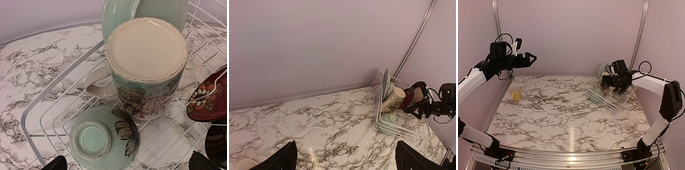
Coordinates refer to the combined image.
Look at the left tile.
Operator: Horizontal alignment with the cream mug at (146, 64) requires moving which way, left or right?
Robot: right
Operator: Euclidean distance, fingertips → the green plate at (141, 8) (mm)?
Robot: About 169 millimeters from the green plate at (141, 8).
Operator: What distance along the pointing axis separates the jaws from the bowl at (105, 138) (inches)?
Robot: Roughly 2.8 inches.
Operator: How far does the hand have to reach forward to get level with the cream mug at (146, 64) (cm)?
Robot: Approximately 5.0 centimeters.
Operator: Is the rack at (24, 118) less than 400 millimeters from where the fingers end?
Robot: Yes.
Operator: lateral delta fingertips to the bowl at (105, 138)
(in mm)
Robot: For the bowl at (105, 138): 27 millimeters to the left.
